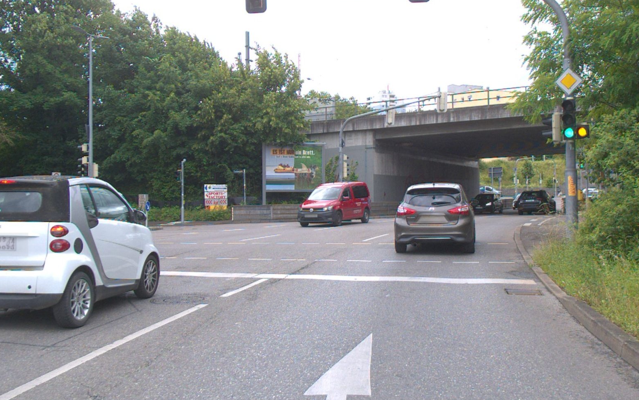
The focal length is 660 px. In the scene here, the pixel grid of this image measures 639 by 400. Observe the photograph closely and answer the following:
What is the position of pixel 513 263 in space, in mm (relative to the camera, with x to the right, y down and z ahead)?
(3700, 1147, 12542)

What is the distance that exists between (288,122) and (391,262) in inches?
1084

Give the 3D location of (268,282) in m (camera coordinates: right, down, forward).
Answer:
(-0.79, 1.22, 10.39)

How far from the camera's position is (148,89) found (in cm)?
4118

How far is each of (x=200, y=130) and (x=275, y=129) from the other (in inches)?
209

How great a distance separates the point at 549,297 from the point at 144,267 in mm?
5329

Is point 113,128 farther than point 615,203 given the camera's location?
Yes

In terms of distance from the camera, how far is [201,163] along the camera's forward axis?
40.3m

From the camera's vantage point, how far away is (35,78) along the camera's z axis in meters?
45.5

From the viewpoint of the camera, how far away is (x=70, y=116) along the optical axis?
155 feet

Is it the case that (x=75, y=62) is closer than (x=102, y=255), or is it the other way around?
(x=102, y=255)

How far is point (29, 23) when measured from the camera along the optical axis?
135ft

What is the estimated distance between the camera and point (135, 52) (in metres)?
42.3

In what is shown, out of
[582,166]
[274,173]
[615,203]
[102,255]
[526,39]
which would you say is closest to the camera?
[102,255]

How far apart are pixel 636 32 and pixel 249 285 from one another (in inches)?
334

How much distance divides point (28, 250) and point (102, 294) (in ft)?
3.44

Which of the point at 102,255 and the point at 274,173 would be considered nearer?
the point at 102,255

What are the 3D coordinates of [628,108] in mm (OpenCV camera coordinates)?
(6088, -1707, 12822)

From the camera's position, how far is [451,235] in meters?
13.7

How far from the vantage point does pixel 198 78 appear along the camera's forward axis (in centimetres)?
3954

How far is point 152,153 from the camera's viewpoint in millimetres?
41071

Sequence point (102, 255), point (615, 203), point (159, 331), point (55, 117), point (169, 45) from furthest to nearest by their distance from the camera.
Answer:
point (55, 117)
point (169, 45)
point (615, 203)
point (102, 255)
point (159, 331)

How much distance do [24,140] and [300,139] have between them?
1927cm
